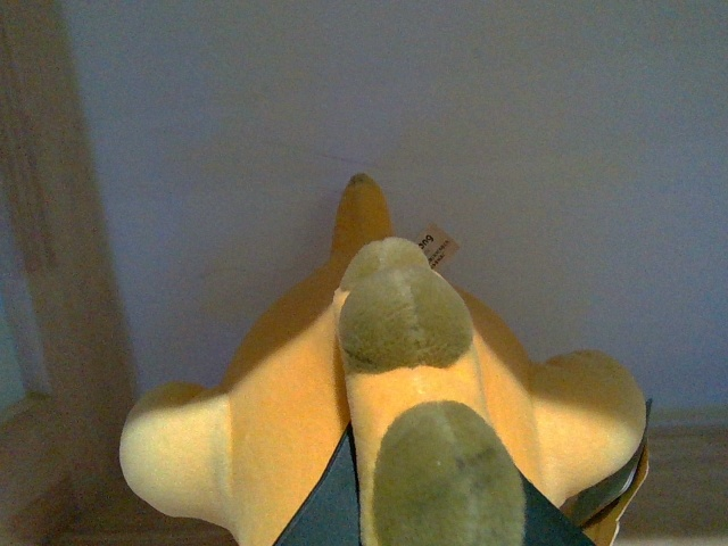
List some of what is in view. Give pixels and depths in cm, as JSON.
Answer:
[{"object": "yellow-orange plush animal", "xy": [387, 408], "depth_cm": 7.0}]

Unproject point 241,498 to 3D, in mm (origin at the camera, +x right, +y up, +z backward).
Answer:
(-32, -58, -119)

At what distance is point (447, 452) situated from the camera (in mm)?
61

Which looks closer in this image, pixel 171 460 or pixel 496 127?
pixel 171 460

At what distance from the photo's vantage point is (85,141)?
0.281 metres

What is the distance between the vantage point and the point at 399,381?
71 mm

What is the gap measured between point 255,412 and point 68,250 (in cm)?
23.0

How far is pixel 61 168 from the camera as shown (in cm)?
27.5

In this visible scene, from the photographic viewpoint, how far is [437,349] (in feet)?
0.241

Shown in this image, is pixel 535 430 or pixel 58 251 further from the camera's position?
pixel 58 251

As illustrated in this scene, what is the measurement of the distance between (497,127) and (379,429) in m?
0.245

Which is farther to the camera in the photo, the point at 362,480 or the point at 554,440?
the point at 554,440

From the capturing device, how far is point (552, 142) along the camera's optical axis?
0.271 m

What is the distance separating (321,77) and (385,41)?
4.3 centimetres

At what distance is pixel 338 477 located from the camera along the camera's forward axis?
6.9 centimetres

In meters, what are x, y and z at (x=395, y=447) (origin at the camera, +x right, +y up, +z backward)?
(0.004, -0.025, -0.066)

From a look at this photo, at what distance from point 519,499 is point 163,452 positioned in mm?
106

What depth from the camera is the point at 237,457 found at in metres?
0.122
